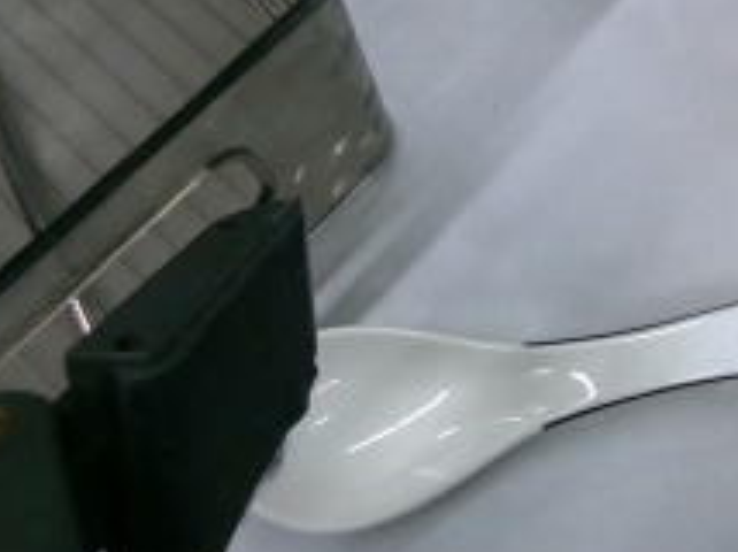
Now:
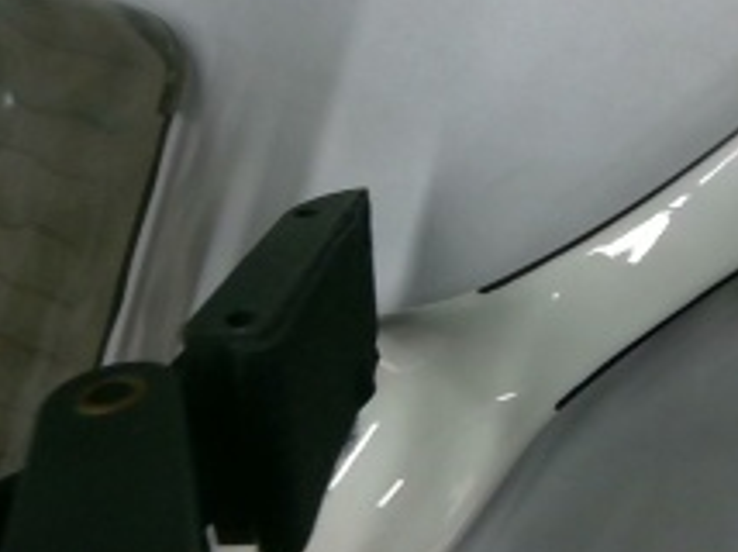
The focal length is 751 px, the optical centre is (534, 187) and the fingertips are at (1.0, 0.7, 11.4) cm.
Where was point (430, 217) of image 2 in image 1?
[499, 293]
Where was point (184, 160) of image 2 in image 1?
[359, 201]
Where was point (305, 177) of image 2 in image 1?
[430, 243]
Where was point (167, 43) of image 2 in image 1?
[381, 125]
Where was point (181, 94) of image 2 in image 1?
[379, 164]
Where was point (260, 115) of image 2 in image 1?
[418, 194]
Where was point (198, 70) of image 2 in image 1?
[394, 154]
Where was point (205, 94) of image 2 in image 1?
[391, 169]
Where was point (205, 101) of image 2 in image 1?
[389, 173]
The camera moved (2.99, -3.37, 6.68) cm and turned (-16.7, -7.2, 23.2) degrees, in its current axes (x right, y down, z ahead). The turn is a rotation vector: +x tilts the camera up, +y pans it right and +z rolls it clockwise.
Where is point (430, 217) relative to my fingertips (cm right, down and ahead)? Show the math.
In image 1: (499, 293)
Lens distortion: small
Corrected for the turn = (499, 293) rotated by (16.7, 7.2, -23.2) degrees = (592, 64)
Parallax in x = 592 - 430 = 162 px
Pixels from centre = 592 - 534 = 58 px
Depth = (focal length * move right - pixels from centre * move ahead) / parallax = (751 * 2.99 - 58 * 6.68) / 162 = (2245.49 - 387.44) / 162 = 1858.05 / 162 = 11.5 cm
Right of the camera = (x - centre x) * depth / focal length = (430 - 534) * 11.5 / 751 = -1.6 cm
Down from the camera = (y - centre y) * depth / focal length = (217 - 187) * 11.5 / 751 = 0.5 cm
From the fingertips = (right, down, depth) - fingertips = (-1.6, 0.5, 11.5) - (1.0, 0.7, 11.4) = (-2.6, -0.2, 0.1) cm
If I closed now, would that point be between the fingertips? maybe
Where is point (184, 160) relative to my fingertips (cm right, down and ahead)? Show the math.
In image 1: (359, 201)
Lens distortion: small
Corrected for the turn = (359, 201) rotated by (16.7, 7.2, -23.2) degrees = (427, 35)
Parallax in x = 427 - 184 = 243 px
Pixels from centre = 427 - 534 = -107 px
Depth = (focal length * move right - pixels from centre * move ahead) / parallax = (751 * 2.99 - (-107) * 6.68) / 243 = (2245.49 - (-714.76)) / 243 = 2960.25 / 243 = 12.2 cm
Right of the camera = (x - centre x) * depth / focal length = (184 - 534) * 12.2 / 751 = -5.7 cm
Down from the camera = (y - centre y) * depth / focal length = (160 - 187) * 12.2 / 751 = -0.4 cm
From the fingertips = (right, down, depth) - fingertips = (-5.7, -0.4, 12.2) - (1.0, 0.7, 11.4) = (-6.7, -1.1, 0.8) cm
If I closed now, would that point be between the fingertips? no
